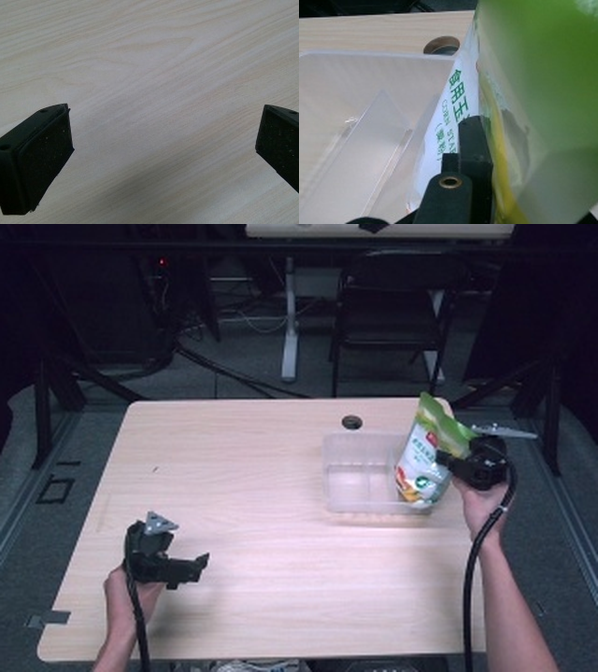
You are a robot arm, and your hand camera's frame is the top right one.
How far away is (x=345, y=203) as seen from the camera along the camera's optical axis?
213mm

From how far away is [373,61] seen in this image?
0.748ft

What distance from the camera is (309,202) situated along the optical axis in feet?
0.600

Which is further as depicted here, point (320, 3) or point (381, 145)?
point (320, 3)

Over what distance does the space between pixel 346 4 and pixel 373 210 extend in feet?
5.600

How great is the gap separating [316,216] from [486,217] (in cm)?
15.6

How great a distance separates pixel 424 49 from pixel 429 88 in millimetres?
162

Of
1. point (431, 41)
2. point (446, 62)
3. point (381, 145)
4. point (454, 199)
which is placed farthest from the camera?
point (431, 41)

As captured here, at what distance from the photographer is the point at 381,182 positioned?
249mm

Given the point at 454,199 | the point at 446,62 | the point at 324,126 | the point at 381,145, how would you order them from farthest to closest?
the point at 324,126 → the point at 381,145 → the point at 446,62 → the point at 454,199

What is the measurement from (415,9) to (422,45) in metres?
1.551

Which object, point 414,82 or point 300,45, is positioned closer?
point 414,82

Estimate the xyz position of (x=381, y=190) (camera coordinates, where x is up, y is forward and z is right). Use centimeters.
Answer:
(-7.2, 24.6, -6.1)

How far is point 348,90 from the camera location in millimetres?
275

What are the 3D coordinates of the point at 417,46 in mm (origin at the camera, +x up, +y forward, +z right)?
(90, 380, -42)

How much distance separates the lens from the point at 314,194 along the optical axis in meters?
0.186

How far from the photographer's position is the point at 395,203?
0.770 feet

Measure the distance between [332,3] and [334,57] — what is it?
1.593 m

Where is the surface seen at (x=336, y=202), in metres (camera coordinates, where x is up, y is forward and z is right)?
(-0.069, 0.205, -0.084)

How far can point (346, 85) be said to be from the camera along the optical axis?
0.270 meters

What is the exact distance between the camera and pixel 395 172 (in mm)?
255

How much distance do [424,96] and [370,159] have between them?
0.072 metres

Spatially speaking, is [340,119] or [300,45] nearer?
[340,119]
